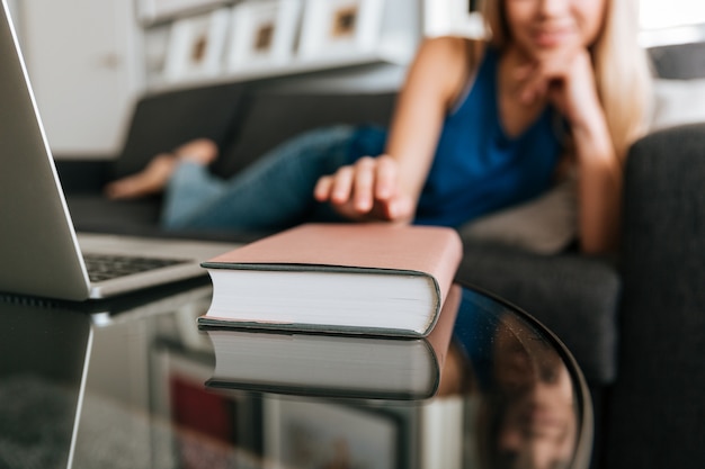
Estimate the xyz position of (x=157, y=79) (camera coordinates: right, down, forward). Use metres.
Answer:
(-0.98, -0.78, 2.85)

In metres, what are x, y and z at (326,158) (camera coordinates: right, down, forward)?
(-0.05, -0.15, 1.08)

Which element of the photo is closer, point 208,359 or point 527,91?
point 208,359

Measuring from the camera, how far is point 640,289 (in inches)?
27.6

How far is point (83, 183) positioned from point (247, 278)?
6.97ft

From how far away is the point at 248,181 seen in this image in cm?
108

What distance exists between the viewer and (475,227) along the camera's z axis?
95 centimetres

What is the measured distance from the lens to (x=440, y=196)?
1.07m

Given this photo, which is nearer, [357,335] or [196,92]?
[357,335]

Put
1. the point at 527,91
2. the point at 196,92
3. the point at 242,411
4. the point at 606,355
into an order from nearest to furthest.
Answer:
1. the point at 242,411
2. the point at 606,355
3. the point at 527,91
4. the point at 196,92

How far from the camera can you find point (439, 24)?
1.88m

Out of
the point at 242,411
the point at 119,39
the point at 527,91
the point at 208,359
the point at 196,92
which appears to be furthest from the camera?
the point at 119,39

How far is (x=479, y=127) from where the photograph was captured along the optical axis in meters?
1.05

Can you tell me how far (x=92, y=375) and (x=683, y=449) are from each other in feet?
2.19

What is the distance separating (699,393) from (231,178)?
1.42 m

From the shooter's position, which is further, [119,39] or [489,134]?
[119,39]

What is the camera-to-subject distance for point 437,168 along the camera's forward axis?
3.55ft

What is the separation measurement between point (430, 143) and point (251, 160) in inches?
33.8

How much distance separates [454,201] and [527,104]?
23 cm

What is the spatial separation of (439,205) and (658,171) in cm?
45

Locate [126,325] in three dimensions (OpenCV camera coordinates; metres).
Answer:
(-0.16, 0.06, 0.40)

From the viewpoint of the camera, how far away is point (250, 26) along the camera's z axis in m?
2.35

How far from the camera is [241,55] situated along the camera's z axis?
236 centimetres
